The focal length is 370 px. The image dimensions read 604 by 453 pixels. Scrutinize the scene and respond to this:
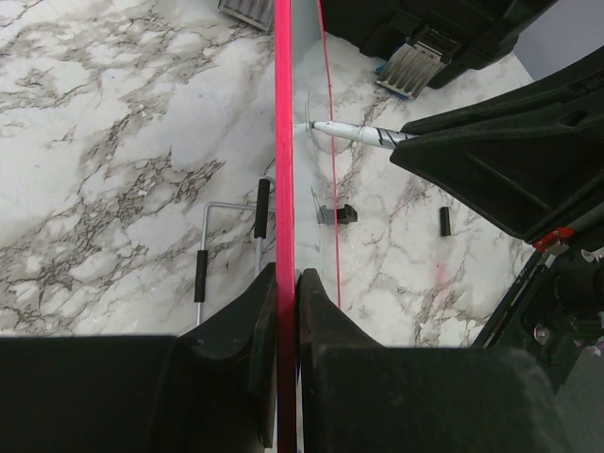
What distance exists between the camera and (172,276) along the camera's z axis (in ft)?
1.200

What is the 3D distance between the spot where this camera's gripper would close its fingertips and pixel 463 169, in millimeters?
106

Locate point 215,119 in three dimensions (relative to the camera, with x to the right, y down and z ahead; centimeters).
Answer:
(-10.0, -12.6, 41.5)

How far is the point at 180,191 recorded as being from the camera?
0.385 meters

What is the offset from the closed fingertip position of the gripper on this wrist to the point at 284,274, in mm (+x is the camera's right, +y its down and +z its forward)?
(0, -5, -31)

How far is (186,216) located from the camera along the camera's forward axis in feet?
1.255

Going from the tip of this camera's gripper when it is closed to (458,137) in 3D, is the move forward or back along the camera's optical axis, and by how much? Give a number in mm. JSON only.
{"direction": "forward", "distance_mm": 26}

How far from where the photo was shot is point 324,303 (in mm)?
103

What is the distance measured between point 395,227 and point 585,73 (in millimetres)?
329

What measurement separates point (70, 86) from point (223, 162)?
166 mm

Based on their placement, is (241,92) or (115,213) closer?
(115,213)

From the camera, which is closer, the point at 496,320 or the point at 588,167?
the point at 588,167

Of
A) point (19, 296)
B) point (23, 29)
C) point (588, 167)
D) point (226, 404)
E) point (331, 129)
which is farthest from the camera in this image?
point (23, 29)

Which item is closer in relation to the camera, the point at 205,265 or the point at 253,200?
the point at 205,265

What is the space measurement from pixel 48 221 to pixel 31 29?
19.6cm

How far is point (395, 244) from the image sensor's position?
1.547ft

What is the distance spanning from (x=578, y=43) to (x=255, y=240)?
62.9 cm

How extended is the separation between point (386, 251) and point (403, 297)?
0.061 metres

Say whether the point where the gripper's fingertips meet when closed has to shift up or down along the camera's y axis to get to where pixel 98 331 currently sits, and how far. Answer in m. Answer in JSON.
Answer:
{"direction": "down", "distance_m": 0.073}

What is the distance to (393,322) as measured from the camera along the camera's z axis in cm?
44.7

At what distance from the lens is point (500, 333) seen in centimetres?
50.6

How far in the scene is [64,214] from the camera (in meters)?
0.342

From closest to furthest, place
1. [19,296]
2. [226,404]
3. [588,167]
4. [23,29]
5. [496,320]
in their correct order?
[226,404] < [588,167] < [19,296] < [23,29] < [496,320]

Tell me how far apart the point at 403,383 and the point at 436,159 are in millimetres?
172

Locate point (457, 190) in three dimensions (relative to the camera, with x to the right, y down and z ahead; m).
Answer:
(0.080, -0.021, 0.193)

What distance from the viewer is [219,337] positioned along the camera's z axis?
7.9 cm

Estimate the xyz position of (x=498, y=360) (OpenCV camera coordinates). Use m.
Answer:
(0.018, 0.012, 0.034)
